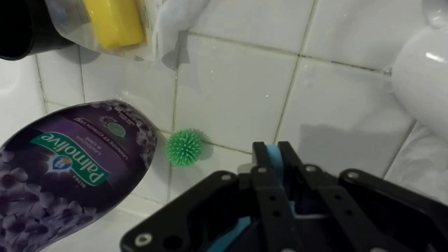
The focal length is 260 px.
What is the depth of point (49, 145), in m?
0.201
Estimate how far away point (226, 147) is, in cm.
28.4
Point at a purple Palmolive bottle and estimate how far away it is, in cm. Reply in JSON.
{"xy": [70, 164], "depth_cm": 20.0}
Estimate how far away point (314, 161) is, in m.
0.265
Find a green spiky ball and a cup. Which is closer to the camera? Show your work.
Green spiky ball: at (185, 147), depth: about 26.1 cm
Cup: at (14, 28), depth: about 23.7 cm
Compare the depths: 23.7 < 26.1
Answer: cup
